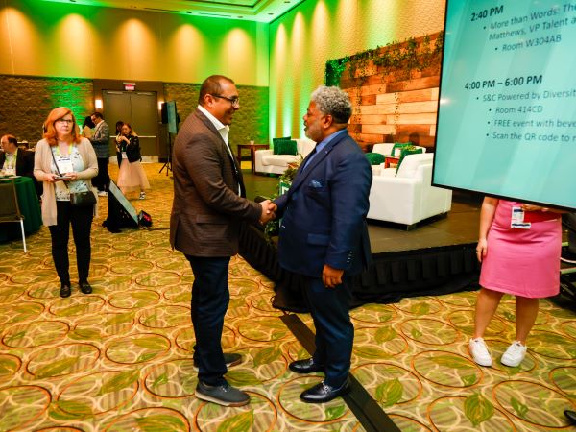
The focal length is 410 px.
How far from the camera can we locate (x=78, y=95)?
12.0m

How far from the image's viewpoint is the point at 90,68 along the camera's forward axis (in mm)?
11956

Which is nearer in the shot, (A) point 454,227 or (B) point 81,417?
(B) point 81,417

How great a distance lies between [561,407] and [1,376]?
9.89 feet

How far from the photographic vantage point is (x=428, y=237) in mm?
3977

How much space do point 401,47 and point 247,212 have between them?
248 inches

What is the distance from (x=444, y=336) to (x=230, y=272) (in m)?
2.06

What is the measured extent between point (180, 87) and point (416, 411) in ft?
41.1

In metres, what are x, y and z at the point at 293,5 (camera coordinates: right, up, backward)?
(0.14, 5.70, -11.10)

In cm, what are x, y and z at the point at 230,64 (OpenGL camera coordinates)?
(-184, 486, -1319)

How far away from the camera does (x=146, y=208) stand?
6.71 meters

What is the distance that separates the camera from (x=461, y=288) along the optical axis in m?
3.63

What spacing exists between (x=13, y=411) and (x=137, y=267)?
2.15 m

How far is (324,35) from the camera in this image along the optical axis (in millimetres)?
9722

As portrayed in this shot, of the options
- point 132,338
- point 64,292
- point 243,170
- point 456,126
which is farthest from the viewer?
point 243,170

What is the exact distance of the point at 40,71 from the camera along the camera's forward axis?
37.7ft

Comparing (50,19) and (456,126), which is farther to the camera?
(50,19)

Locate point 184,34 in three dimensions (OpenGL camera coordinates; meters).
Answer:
(-3.16, 5.57, -12.57)

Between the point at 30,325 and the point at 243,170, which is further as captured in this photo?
the point at 243,170

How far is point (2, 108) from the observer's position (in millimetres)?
11316

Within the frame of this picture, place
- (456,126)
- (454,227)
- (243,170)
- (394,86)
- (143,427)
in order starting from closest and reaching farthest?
(456,126) < (143,427) < (454,227) < (394,86) < (243,170)

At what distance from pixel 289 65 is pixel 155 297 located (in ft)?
32.3

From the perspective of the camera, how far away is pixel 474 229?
4.33 metres
